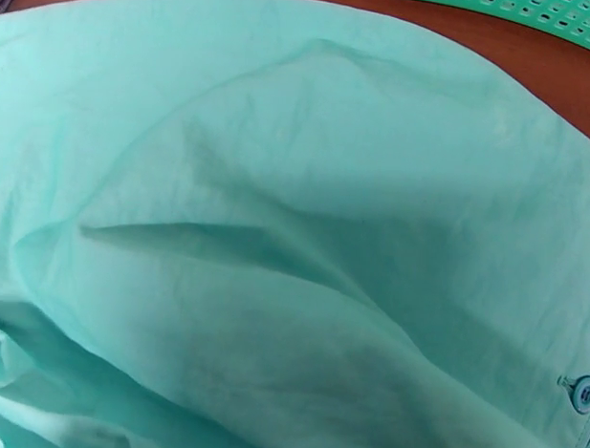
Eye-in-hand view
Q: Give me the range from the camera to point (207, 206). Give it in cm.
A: 13 cm.
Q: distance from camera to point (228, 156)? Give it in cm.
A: 13 cm.
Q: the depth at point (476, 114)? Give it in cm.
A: 14 cm.
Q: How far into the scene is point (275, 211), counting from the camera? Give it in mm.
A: 131 mm.
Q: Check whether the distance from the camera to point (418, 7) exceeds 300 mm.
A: No.
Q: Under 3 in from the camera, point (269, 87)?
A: No.
